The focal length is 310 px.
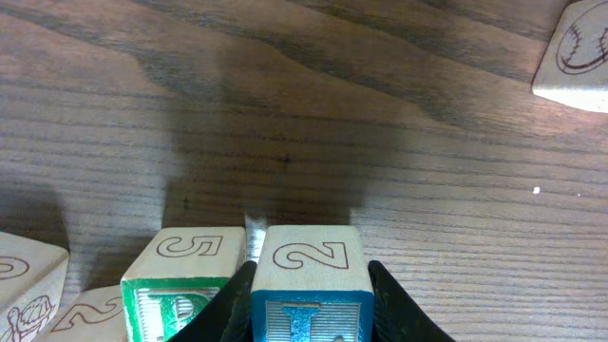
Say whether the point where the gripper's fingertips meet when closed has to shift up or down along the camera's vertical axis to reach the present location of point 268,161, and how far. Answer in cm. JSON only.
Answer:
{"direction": "up", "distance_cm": 3.7}

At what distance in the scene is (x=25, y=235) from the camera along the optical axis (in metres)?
0.106

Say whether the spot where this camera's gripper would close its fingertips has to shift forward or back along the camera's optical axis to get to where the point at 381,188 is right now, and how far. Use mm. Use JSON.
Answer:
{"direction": "forward", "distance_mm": 18}

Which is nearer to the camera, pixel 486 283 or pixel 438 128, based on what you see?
pixel 438 128

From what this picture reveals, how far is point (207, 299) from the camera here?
85 millimetres

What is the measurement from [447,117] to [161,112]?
97mm

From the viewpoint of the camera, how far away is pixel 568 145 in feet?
0.377

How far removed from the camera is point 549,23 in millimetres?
102

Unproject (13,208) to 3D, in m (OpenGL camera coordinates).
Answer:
(-0.098, -0.013, -0.103)

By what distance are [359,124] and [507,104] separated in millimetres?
54

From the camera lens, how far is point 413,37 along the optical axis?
0.325 feet

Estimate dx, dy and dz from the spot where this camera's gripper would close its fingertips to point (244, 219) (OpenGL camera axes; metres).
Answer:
(-0.021, 0.016, -0.016)

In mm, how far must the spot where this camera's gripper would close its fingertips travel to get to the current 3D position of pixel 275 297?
22

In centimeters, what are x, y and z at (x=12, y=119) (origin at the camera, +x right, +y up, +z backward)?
(-9.1, 1.6, -9.5)

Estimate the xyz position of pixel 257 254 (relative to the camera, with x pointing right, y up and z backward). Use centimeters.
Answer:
(-1.8, -3.1, -11.6)

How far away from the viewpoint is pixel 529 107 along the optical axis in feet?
0.359

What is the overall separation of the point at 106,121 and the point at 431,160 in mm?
111

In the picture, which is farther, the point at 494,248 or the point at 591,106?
the point at 494,248

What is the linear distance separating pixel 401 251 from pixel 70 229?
0.397 ft

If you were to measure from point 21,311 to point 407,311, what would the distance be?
10.8cm

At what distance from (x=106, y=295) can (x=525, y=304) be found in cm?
17.1

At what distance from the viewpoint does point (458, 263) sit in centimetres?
12.5

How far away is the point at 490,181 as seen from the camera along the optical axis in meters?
0.116

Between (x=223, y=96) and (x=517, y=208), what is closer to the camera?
(x=223, y=96)

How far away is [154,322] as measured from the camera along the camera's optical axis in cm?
8.6
